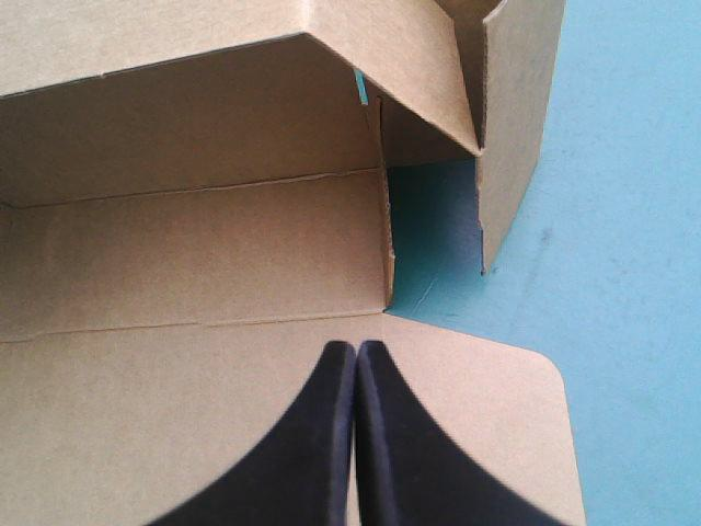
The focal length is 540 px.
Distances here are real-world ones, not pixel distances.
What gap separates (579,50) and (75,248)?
374mm

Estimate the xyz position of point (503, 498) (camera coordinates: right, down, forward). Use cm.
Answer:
(1.8, 3.1, 6.5)

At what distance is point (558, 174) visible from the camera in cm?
34.0

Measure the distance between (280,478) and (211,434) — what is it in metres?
0.268

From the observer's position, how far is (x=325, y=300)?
1.097ft

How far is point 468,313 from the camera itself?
320mm

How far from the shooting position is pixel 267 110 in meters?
0.291

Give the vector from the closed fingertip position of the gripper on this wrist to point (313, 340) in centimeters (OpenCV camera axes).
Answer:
(-2.3, 3.0, 20.4)

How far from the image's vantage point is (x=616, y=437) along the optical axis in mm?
284

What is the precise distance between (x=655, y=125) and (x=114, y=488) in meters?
0.389

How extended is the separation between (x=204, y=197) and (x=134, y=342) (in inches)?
4.19

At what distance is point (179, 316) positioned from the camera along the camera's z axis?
349 millimetres

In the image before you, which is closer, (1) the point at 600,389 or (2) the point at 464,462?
(2) the point at 464,462

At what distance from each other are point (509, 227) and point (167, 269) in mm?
225

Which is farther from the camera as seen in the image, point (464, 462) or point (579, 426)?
point (579, 426)

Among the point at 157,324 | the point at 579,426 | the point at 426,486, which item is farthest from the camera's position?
the point at 157,324

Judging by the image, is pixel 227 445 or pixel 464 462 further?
pixel 227 445

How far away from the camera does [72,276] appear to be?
1.238 ft

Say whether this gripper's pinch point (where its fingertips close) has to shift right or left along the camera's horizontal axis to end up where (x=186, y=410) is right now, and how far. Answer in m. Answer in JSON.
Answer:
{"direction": "left", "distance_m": 0.098}

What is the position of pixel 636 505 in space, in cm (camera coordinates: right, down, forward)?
(14.4, 13.4, 27.2)

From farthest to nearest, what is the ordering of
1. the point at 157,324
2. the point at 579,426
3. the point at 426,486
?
the point at 157,324, the point at 579,426, the point at 426,486

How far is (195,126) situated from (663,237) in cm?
27.4

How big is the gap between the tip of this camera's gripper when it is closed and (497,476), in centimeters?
20.2

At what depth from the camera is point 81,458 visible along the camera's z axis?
32.2 cm

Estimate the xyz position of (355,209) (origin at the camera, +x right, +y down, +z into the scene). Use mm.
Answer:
(4, -18, 355)

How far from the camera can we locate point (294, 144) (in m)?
0.328

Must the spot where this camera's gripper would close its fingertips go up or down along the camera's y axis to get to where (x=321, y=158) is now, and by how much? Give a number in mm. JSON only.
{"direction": "up", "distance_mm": 83}
